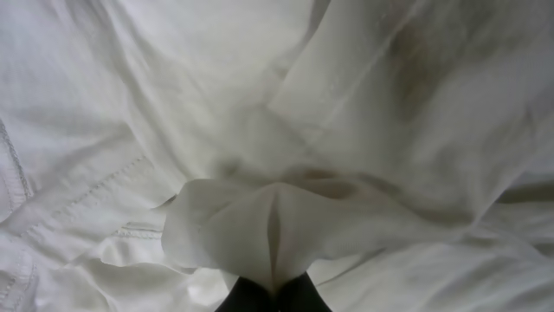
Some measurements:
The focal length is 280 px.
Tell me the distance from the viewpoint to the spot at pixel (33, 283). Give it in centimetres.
16.1cm
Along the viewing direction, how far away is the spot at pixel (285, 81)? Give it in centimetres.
11.1cm
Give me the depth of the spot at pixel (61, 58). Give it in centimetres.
10.6cm
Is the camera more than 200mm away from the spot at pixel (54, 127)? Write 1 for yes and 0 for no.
0
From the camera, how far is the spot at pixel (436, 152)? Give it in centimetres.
12.6cm
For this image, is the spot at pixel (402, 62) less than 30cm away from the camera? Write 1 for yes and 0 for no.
1
